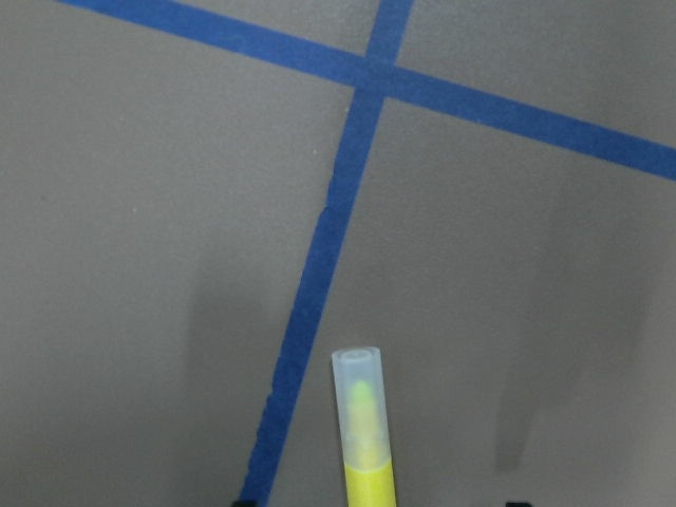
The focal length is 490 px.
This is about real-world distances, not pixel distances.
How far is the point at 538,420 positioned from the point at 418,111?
0.370 feet

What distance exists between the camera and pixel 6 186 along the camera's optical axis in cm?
15.9

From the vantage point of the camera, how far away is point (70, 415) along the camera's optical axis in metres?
0.165

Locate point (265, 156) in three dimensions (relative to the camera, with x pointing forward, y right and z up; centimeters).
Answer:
(16.0, -2.4, 3.1)

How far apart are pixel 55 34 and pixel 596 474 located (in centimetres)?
23.4

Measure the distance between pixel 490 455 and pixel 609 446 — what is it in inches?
1.65

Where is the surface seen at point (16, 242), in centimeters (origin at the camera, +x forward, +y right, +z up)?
(16.1, -10.6, 0.3)

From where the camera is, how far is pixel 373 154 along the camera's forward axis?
0.525 ft

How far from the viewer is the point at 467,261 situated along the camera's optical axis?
0.163 m

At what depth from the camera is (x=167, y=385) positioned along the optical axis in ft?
0.541

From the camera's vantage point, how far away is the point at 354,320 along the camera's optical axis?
16.4 centimetres

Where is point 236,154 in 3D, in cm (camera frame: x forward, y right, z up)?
(15.9, -3.3, 3.2)

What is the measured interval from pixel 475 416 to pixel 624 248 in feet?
0.249

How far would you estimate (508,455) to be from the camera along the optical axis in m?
0.169

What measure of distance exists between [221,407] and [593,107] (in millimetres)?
159

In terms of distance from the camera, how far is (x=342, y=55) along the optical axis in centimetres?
15.7

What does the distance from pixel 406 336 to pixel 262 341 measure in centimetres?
4.9

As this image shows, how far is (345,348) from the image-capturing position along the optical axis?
6.50 inches
